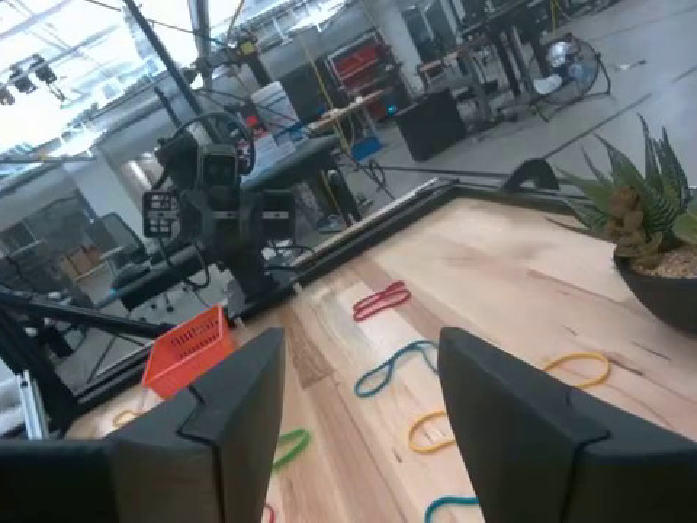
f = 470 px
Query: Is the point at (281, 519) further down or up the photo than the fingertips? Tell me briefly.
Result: In the photo, the point at (281, 519) appears further down.
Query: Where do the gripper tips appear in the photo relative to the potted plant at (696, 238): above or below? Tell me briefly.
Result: In the photo, the gripper tips are below the potted plant at (696, 238).
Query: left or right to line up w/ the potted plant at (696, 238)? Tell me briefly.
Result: Pretty sure it's right.
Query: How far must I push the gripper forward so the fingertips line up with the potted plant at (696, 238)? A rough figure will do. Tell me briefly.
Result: Something like 165 millimeters.
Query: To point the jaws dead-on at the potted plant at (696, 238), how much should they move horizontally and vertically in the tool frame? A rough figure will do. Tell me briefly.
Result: Move the gripper 209 millimeters right and 26 millimeters down.
